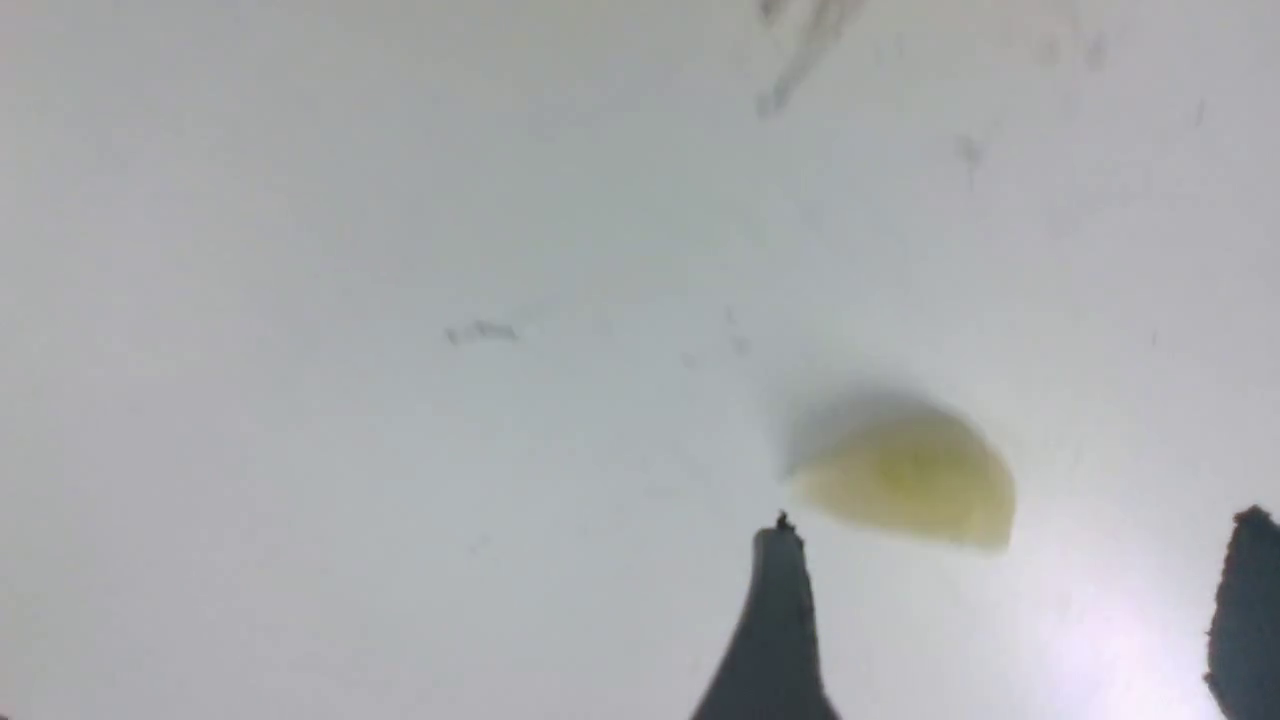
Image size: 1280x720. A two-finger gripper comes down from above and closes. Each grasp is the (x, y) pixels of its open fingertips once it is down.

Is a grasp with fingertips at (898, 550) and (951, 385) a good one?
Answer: Yes

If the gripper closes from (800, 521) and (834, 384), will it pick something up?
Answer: No

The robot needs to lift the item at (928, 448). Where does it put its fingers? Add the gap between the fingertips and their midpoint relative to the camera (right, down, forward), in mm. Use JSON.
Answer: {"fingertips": [[910, 542], [952, 391]], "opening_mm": 42, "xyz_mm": [67, 23, 225]}

